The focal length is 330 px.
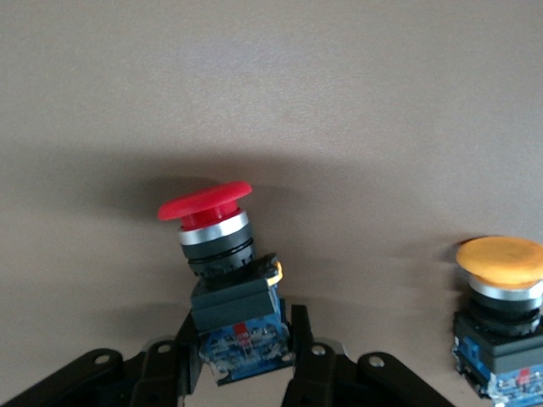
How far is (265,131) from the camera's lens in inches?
5.80

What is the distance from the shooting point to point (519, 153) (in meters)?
0.160

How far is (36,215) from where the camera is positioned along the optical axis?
0.145 metres

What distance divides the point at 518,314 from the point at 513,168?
7.0cm

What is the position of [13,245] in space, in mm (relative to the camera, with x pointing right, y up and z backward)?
(-118, -18, -147)

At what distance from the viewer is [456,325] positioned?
0.172 meters

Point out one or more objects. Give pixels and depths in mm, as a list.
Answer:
- red-capped button (222, 280): 133 mm
- orange-capped button (499, 318): 154 mm

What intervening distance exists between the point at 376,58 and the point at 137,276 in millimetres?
149

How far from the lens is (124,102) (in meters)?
0.140

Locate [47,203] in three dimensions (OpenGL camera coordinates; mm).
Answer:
(-101, 0, -145)

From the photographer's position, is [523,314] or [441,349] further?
[441,349]

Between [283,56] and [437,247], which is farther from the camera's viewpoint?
[437,247]

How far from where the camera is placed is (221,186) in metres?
0.134

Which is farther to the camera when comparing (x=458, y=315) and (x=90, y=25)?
(x=458, y=315)

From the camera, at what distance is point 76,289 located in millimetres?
154

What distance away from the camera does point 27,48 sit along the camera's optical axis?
0.434ft

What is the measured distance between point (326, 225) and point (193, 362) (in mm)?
83

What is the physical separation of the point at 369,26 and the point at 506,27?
6.4 centimetres
